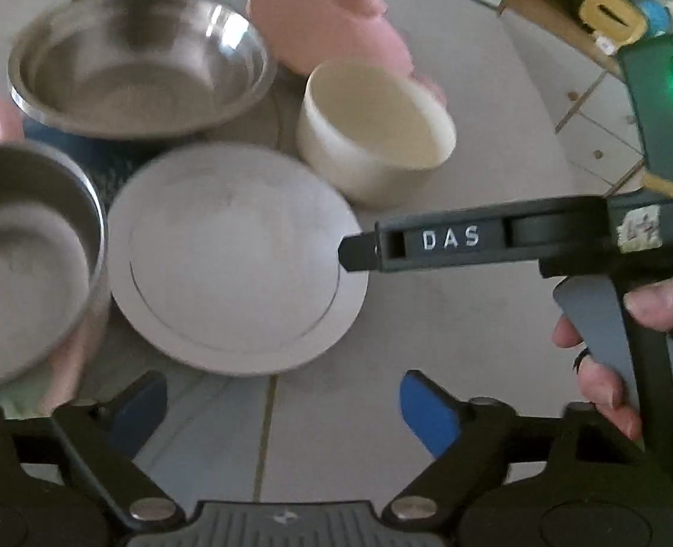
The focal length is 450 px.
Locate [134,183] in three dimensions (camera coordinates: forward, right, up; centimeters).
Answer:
(24.8, -12.2, 5.5)

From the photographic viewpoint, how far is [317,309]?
0.266 metres

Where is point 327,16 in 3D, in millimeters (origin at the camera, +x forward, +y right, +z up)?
(425, -3, 277)

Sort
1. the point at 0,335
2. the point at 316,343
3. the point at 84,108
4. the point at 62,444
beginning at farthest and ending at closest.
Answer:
the point at 84,108, the point at 316,343, the point at 0,335, the point at 62,444

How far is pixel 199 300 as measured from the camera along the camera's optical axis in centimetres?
24.3

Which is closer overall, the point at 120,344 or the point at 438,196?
the point at 120,344

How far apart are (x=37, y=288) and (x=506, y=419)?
0.212 meters

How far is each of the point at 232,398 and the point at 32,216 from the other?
0.144 m

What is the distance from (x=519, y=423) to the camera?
8.9 cm

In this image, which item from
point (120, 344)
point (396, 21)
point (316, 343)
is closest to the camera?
point (120, 344)

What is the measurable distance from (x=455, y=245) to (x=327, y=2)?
0.404m

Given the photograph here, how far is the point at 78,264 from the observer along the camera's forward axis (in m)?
0.189

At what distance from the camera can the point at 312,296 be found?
0.883 feet

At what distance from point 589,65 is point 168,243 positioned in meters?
0.936

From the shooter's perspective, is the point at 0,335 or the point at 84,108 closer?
the point at 0,335

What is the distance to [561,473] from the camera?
0.216 ft

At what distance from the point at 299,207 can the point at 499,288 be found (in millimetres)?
163

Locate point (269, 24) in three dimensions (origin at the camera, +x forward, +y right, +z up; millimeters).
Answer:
(378, -59, 240)

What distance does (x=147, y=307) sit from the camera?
22.7 centimetres

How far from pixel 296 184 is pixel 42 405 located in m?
0.220

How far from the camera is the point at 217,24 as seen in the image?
0.309 meters

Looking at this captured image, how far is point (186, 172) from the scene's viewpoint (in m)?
0.273

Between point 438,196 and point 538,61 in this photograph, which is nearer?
point 438,196
